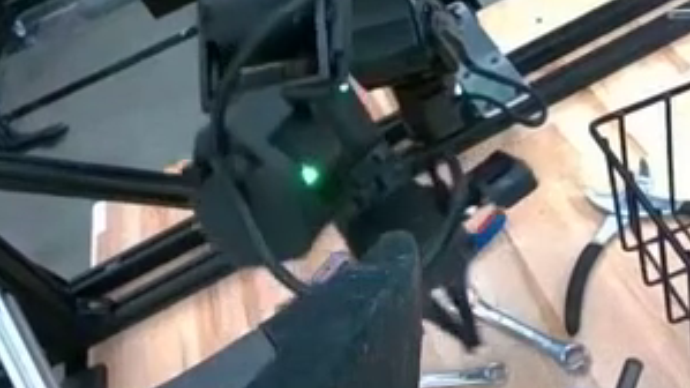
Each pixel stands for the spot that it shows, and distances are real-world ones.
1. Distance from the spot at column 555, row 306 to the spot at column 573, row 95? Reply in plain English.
It's about 22.1cm.
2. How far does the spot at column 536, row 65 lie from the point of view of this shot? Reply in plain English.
About 69.4cm from the camera.
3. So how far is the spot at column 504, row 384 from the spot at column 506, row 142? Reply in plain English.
I get 23.3cm.
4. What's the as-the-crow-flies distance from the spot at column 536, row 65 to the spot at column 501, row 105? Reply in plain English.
Approximately 7.2cm.
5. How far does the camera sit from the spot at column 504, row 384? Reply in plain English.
50.8cm from the camera.
